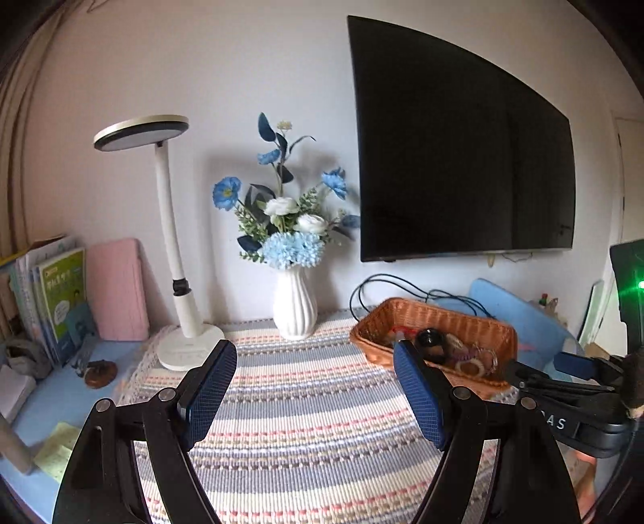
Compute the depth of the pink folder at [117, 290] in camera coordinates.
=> 0.475 m
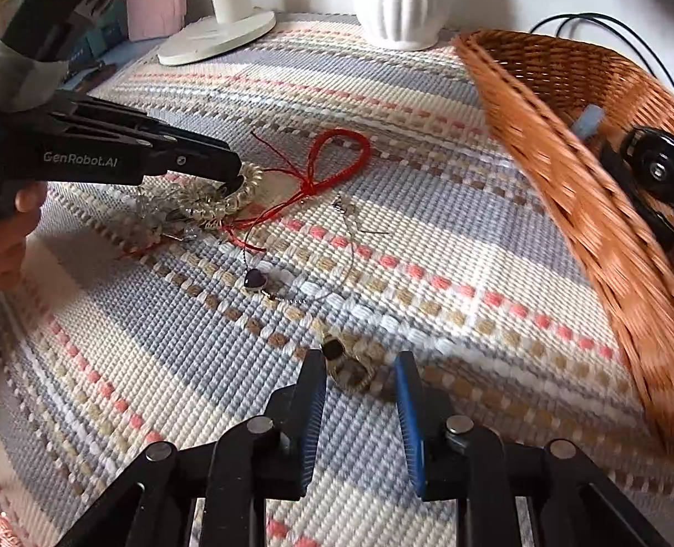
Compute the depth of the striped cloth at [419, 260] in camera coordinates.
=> 0.157 m
